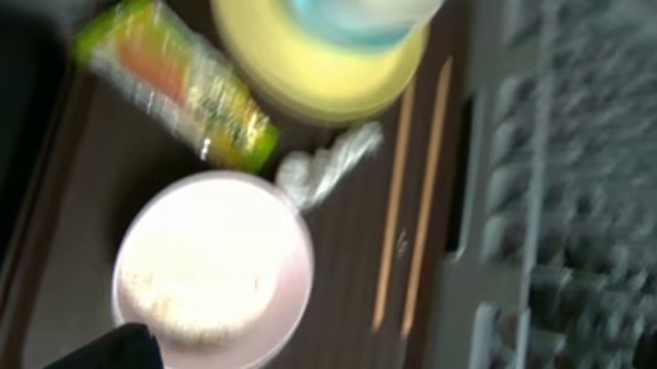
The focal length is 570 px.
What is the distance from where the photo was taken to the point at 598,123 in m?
0.581

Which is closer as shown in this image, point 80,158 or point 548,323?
point 80,158

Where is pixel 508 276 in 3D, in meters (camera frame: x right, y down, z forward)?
(0.139, 0.071, 0.422)

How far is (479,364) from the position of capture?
0.432m

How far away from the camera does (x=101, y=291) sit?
356mm

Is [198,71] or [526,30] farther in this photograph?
[526,30]

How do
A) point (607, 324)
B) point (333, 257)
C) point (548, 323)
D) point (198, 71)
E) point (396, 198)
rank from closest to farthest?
point (198, 71), point (333, 257), point (396, 198), point (548, 323), point (607, 324)

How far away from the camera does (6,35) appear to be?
1.075 ft

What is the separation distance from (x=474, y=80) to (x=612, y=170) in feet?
0.718

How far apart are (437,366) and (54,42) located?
1.182ft

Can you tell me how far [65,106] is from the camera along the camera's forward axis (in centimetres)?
34.7

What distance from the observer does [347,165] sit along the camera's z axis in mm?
426

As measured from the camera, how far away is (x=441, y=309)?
0.471 m

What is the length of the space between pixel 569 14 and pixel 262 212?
0.393 meters

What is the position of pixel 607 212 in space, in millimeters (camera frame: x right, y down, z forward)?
(307, 31, 588)

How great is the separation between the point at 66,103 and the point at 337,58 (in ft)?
0.632

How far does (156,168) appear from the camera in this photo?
375mm

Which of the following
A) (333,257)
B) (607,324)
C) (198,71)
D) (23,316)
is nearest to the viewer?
(23,316)

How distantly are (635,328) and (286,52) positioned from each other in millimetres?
495

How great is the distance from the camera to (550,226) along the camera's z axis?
21.51 inches

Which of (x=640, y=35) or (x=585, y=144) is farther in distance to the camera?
(x=640, y=35)

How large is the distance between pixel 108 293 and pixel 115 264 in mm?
23

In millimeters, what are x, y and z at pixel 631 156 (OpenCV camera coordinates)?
(347, -31, 605)
